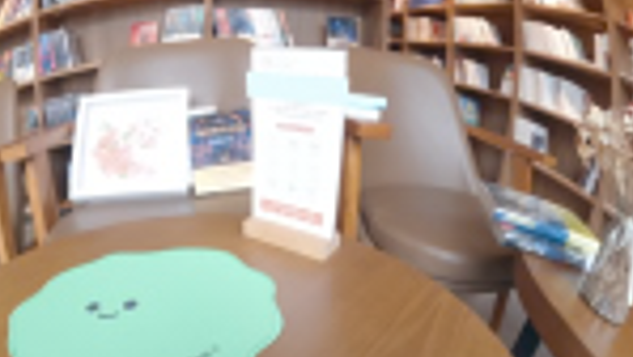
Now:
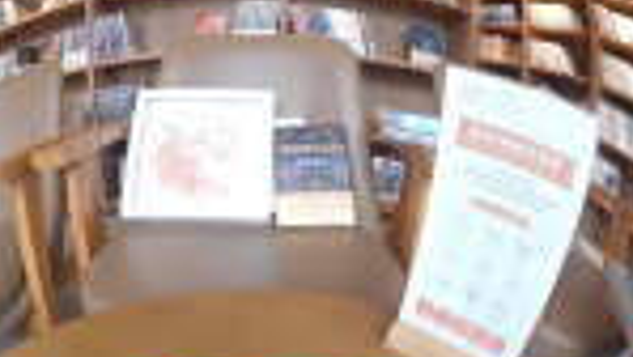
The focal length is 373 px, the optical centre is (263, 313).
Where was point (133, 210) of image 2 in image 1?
[80, 192]
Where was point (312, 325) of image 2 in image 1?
[196, 230]
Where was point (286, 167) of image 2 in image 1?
[201, 148]
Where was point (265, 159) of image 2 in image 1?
[182, 143]
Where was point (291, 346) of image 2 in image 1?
[179, 241]
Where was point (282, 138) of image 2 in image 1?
[197, 124]
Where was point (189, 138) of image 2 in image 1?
[121, 132]
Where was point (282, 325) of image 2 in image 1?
[176, 232]
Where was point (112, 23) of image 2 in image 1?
[56, 38]
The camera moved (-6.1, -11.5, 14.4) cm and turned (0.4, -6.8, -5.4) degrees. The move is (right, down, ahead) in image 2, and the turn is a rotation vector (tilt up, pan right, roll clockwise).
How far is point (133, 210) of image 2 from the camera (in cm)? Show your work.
In image 1: (80, 192)
Lens distortion: too large to triangulate
Estimated depth ≈ 70.0 cm
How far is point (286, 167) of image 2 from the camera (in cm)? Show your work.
In image 1: (201, 148)
Lens distortion: too large to triangulate
Estimated depth ≈ 70.4 cm
